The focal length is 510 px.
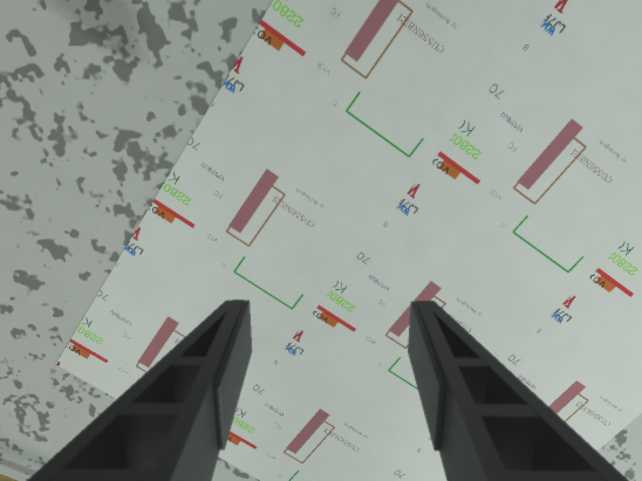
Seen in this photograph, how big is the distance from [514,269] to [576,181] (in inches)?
1.51

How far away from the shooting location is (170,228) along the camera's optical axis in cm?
19.3

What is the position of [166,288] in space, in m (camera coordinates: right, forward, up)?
(-0.061, 0.202, -0.019)

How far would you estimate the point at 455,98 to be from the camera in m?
0.168

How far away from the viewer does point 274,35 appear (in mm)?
166

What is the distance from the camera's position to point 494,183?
178mm

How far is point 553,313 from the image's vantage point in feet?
0.636

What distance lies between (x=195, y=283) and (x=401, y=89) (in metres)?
0.107

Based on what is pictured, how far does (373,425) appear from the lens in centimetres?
21.9

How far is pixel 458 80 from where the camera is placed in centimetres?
16.6

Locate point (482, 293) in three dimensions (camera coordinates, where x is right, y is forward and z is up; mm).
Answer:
(62, 193, -20)

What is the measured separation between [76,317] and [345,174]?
0.412 feet

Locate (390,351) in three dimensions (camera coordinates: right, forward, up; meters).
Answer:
(0.028, 0.205, -0.045)

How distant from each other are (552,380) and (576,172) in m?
0.087

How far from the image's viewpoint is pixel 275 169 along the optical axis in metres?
0.182

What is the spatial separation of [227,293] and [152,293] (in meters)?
0.030

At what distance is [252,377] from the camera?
0.214 meters

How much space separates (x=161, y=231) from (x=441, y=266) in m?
0.107
